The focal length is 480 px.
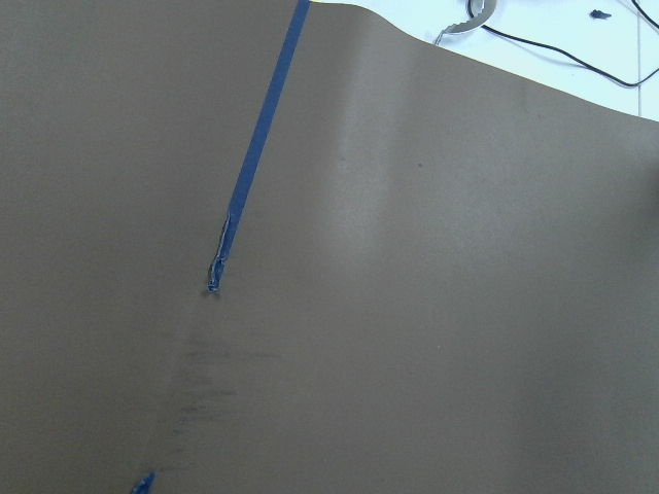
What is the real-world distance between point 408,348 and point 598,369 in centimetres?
14.5

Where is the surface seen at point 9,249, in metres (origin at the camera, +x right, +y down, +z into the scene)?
(-0.194, 0.000, 0.289)

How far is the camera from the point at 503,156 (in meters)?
0.384

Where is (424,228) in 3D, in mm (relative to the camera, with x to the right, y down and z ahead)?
(69, -15, 350)

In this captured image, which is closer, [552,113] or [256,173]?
[256,173]

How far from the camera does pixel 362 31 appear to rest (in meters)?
0.392

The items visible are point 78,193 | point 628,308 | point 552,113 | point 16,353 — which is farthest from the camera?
point 552,113

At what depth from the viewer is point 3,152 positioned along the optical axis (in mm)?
306

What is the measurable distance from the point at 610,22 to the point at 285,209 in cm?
54.8

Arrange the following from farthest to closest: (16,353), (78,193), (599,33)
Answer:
(599,33), (78,193), (16,353)

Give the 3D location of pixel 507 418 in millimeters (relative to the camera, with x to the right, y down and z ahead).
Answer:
(118, 113, 320)

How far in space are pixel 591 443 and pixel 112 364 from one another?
31.6 centimetres

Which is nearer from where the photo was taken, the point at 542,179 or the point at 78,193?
the point at 78,193

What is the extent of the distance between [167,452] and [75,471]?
0.048 metres

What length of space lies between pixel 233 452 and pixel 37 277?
6.18 inches

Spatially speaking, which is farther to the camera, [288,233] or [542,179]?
[542,179]

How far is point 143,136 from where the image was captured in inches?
12.91

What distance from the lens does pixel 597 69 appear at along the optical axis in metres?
0.581

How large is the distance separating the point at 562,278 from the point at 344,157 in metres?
0.188

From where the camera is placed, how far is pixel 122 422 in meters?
0.273

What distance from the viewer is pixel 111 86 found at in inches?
13.17

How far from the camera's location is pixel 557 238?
0.371 meters

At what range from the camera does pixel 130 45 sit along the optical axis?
13.66 inches
